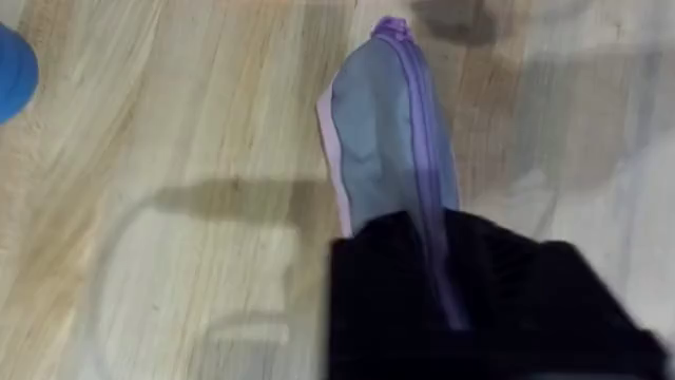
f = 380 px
**What distance is there between the point at (409, 67) and the bag near (385, 138)? Measure in m. Roughly is fine.**
0.04 m

**Out of the point at (178, 27) and the bag near (385, 138), which one is the farther away?**
The point at (178, 27)

**From the camera's viewpoint, is the point at (537, 211) closer in than the point at (564, 282)?**
No

**Work out which of the point at (234, 22) and the point at (410, 173) is closer to the camera.**
The point at (410, 173)

**Could you estimate how far the point at (409, 67) is from the camera? Measure in m. Roughly is fine.**
0.19 m

**How far into the scene is the point at (175, 344), counting from the camera? Measure in m. Roughly is fine.**
0.26 m

**how far is it the point at (410, 173) to the point at (175, 344)
Measure in m. Roughly is fine.**
0.20 m

